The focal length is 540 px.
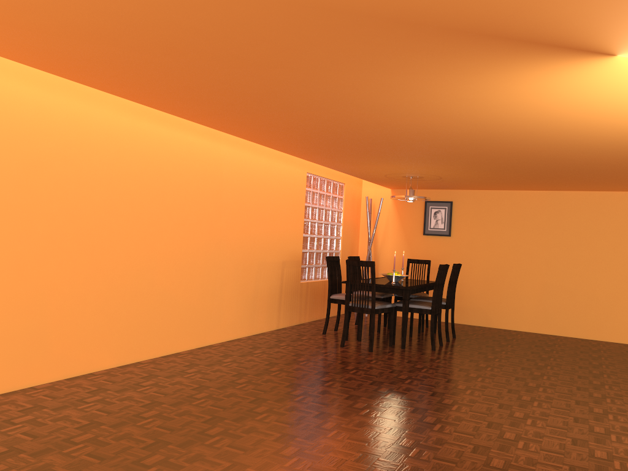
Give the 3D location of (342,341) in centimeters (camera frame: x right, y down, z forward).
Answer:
(26, 97, 496)

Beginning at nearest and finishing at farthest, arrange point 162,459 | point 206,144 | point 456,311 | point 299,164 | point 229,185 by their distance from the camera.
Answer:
point 162,459, point 206,144, point 229,185, point 299,164, point 456,311

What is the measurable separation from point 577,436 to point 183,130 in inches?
132

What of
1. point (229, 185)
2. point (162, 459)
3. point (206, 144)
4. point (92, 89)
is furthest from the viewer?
point (229, 185)

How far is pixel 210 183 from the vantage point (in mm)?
4592

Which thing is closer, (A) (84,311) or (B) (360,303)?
(A) (84,311)

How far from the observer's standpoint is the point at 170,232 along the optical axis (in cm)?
418

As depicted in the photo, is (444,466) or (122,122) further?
(122,122)

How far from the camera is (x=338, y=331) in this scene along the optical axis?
580 centimetres

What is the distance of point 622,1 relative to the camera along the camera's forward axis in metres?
1.61

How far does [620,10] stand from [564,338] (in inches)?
210

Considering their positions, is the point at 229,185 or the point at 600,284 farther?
the point at 600,284

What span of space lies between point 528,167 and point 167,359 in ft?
11.3

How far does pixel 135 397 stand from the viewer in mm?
3111

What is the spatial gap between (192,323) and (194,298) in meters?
0.20

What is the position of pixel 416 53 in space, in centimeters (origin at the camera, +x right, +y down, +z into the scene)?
(40, -72, 214)

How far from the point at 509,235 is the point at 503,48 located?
5.02 m

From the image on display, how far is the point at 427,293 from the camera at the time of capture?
6.43m

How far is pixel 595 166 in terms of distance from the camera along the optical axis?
4.57 m

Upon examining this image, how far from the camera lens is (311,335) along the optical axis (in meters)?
5.48

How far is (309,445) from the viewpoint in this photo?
253 centimetres

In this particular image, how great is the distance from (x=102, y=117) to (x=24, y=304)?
4.18 feet

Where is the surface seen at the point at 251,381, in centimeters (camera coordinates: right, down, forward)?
(-41, 96, 360)
